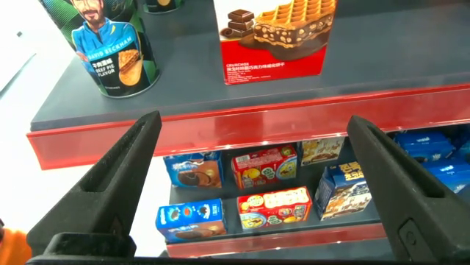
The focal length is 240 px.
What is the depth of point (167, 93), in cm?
23.6
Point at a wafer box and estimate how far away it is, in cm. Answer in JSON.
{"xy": [275, 32], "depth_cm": 19.5}
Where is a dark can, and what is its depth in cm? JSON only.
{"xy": [100, 25], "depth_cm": 18.9}
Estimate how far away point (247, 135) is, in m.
0.23
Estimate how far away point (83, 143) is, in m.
0.22
